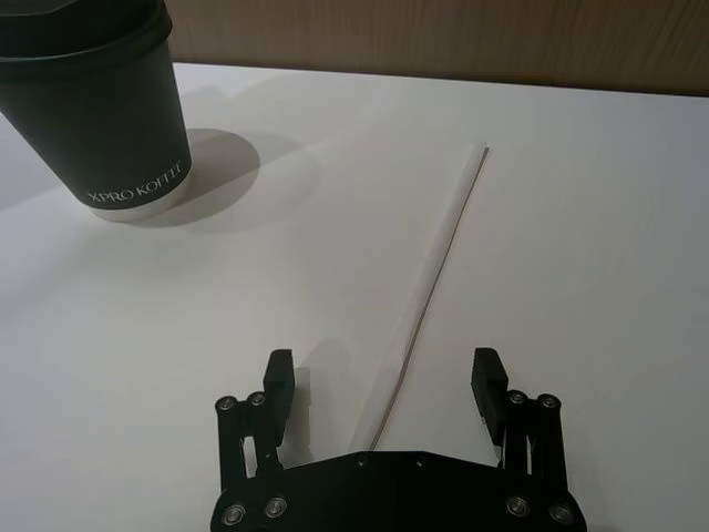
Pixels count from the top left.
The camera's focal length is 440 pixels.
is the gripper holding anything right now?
No, the jaws are open and nothing is gripped between them.
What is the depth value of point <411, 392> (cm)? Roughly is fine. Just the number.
18
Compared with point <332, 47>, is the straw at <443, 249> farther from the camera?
no
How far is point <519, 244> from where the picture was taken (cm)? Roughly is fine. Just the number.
24
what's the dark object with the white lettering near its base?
It's a lidded takeaway coffee cup.
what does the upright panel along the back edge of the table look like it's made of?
It looks like wood or a wood-grain laminate.
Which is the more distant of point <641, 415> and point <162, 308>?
point <162, 308>
